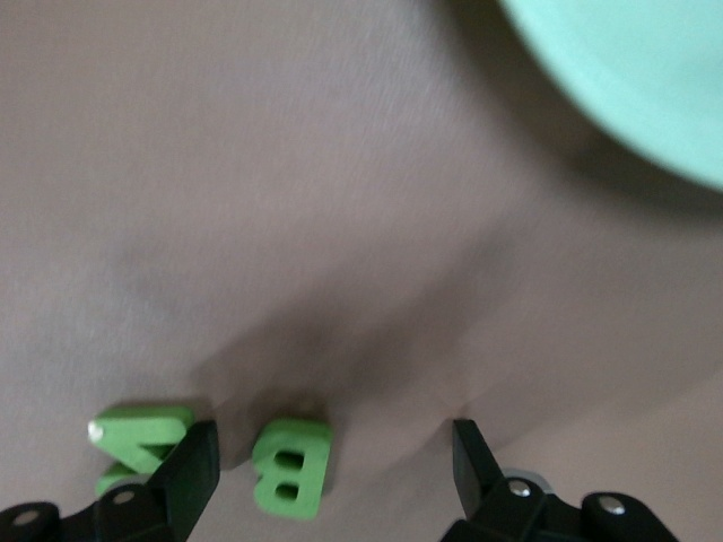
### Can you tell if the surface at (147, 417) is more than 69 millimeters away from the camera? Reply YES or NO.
YES

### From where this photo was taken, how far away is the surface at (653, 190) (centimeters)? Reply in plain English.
From where the picture was taken, the surface at (653, 190) is about 13.4 centimeters away.

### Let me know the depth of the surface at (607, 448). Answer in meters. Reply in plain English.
Measured from the camera, the surface at (607, 448) is 0.153 meters away.

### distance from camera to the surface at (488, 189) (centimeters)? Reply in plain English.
The surface at (488, 189) sits 13.4 centimeters from the camera.

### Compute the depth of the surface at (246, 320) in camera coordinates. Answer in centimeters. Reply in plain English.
The surface at (246, 320) sits 14.1 centimeters from the camera.

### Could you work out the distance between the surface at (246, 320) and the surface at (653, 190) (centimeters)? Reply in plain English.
Measured in 3D, the distance from the surface at (246, 320) to the surface at (653, 190) is 13.4 centimeters.

